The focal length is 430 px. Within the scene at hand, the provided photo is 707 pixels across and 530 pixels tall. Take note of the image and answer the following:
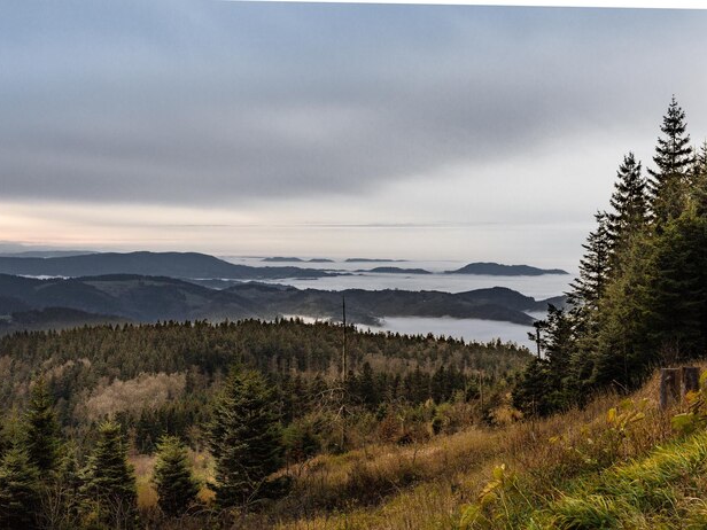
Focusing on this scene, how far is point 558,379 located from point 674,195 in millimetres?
10741

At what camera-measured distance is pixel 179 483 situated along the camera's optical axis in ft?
64.4

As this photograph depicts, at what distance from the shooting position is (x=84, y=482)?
72.8 ft

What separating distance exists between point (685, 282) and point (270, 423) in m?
17.5

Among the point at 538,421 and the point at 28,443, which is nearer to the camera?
the point at 538,421

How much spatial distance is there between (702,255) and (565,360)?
34.6 ft

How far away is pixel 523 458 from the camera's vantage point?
4548mm

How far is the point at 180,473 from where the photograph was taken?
65.1 feet

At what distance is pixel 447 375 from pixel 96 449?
67.4 meters

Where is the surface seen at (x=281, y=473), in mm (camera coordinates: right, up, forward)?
(-3496, -10152, 20946)

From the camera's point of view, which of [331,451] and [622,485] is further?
[331,451]

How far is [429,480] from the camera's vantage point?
10375mm

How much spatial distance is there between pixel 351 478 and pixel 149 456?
2717 inches

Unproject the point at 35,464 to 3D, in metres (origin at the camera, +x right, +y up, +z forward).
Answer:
(-14.84, -9.29, 19.98)

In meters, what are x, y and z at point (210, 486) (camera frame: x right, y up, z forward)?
(-6.43, -10.00, 19.34)

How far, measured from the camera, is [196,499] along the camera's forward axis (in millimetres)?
19722

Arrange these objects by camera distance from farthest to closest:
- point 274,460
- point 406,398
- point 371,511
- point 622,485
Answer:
1. point 406,398
2. point 274,460
3. point 371,511
4. point 622,485

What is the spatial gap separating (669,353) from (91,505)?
70.6 ft

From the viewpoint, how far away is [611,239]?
96.4 feet

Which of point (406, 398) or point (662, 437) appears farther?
point (406, 398)

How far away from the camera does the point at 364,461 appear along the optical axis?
595 inches

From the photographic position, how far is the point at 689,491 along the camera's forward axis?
8.96ft

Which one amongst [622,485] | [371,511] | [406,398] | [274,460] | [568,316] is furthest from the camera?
[406,398]
